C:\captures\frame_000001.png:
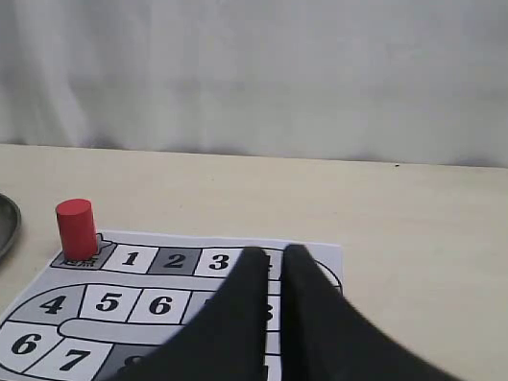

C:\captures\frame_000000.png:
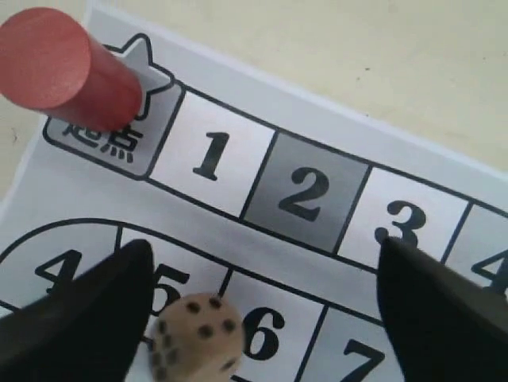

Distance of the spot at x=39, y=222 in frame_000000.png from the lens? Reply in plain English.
Somewhere near 18.1 cm.
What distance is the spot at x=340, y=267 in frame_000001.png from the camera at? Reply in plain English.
About 48.3 cm.
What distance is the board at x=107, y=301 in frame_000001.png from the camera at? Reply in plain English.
That's 43.8 cm.
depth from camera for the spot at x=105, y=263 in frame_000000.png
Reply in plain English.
Somewhere near 9.7 cm.
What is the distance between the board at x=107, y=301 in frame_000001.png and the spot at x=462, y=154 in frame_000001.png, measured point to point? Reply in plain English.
Somewhere around 53.5 cm.
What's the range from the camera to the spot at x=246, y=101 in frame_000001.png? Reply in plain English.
It's 69.5 cm away.
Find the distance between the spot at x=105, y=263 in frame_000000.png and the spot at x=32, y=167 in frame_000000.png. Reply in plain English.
They're about 11.0 cm apart.
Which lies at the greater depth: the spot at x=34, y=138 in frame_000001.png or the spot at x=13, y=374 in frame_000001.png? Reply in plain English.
The spot at x=34, y=138 in frame_000001.png is the more distant one.
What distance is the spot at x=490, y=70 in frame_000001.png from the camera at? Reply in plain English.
Close to 63.5 cm.
